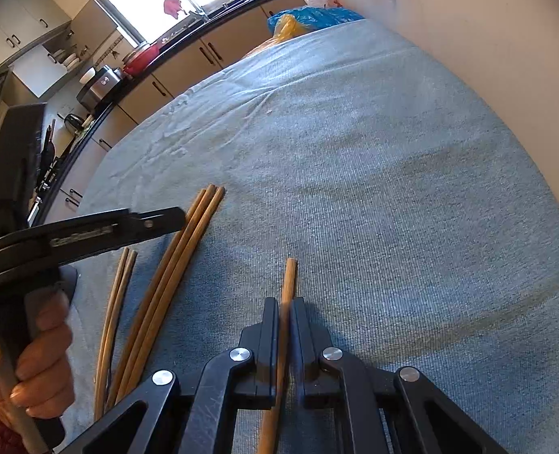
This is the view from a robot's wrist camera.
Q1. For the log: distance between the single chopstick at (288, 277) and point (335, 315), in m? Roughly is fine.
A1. about 0.03 metres

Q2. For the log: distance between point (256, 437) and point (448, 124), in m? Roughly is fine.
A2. about 0.23 metres

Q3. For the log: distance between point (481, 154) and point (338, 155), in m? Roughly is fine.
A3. about 0.10 metres

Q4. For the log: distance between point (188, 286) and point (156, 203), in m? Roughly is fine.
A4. about 0.13 metres

